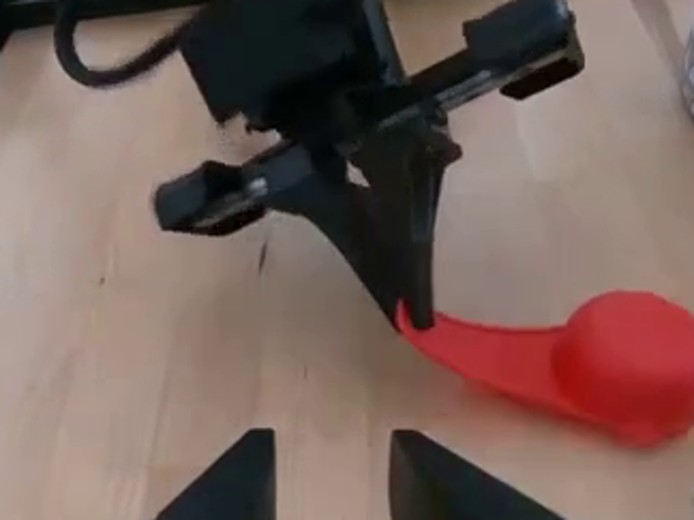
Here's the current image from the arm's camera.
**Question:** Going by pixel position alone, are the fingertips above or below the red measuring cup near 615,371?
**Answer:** Below

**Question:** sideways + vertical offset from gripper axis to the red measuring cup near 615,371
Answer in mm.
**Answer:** 112 mm right and 40 mm down

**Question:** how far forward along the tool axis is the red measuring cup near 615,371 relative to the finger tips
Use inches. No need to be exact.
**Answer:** About 6 in

